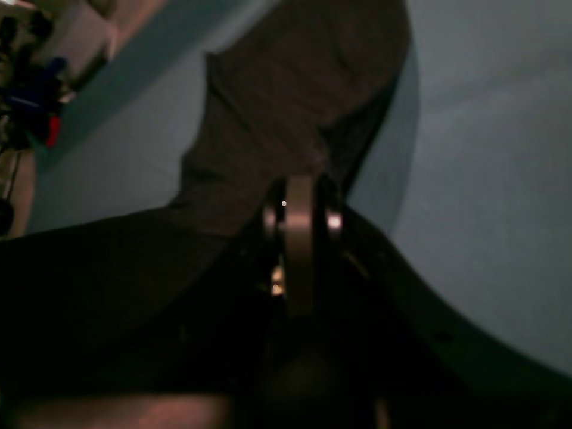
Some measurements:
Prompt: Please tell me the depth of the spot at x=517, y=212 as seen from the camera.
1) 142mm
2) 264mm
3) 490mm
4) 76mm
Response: 1)

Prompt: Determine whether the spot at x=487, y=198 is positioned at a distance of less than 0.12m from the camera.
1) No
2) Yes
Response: 1)

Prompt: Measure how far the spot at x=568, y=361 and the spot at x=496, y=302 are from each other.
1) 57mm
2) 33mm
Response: 2)

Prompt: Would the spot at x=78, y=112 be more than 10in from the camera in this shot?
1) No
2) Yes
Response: 2)

